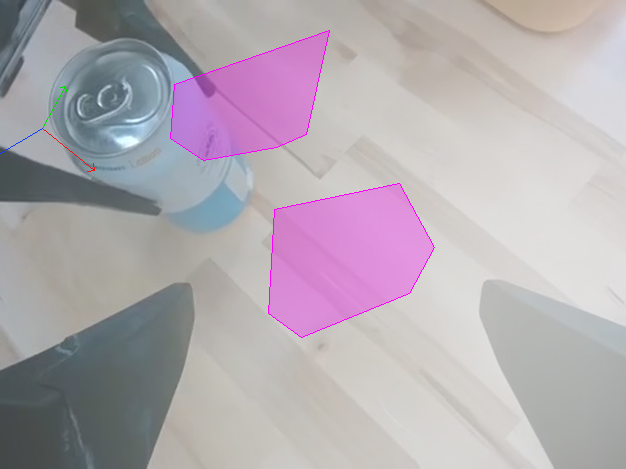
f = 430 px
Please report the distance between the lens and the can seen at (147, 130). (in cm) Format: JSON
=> {"result_cm": 18.0}
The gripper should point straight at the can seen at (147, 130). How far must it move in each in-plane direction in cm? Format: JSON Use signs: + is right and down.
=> {"right_cm": -7.8, "down_cm": -3.3}
